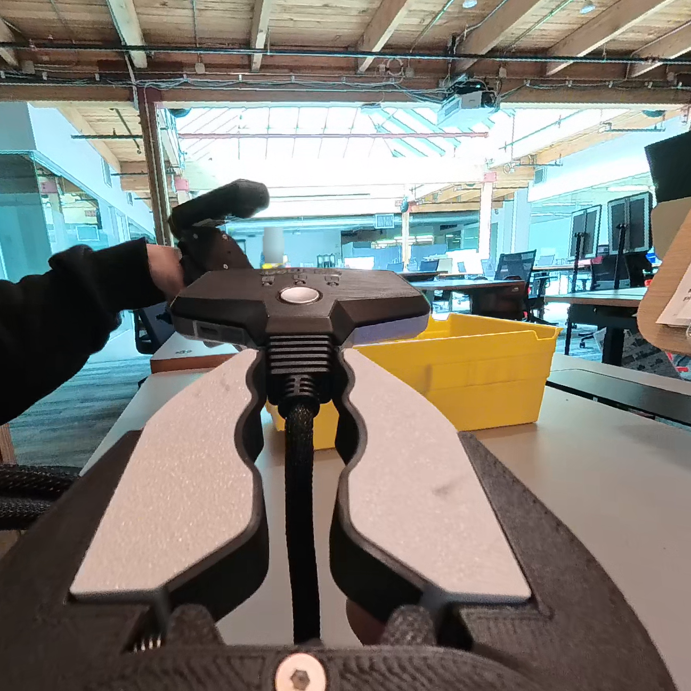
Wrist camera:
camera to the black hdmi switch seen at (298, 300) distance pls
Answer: 15.7 centimeters.
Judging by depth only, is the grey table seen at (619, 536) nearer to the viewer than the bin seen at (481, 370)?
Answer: Yes.
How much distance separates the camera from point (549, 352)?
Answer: 45.9 centimeters.
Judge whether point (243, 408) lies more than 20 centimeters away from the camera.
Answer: No.
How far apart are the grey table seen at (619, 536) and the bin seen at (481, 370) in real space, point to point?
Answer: 19.1 centimeters.
